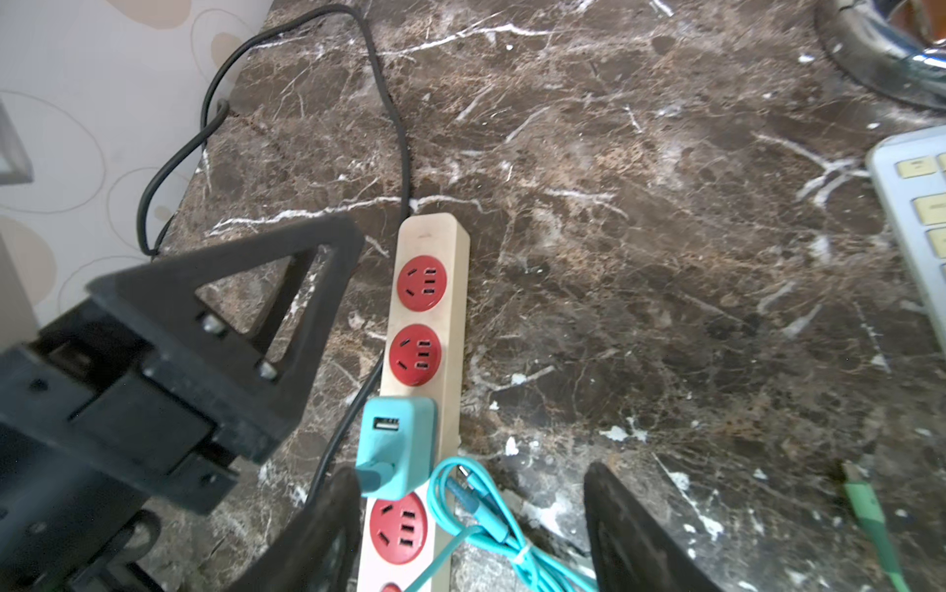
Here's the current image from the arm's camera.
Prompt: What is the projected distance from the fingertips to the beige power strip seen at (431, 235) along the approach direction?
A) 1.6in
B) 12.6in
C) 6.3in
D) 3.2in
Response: C) 6.3in

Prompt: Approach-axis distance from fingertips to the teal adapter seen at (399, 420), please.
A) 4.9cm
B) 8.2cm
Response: A) 4.9cm

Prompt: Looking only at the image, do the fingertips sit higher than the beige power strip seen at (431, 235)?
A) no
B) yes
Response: A) no

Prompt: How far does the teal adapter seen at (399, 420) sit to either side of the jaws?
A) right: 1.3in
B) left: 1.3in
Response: B) left: 1.3in

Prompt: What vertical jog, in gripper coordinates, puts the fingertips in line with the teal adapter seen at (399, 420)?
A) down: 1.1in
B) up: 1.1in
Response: A) down: 1.1in

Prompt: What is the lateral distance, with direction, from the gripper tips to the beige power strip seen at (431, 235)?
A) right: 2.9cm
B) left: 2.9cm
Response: B) left: 2.9cm

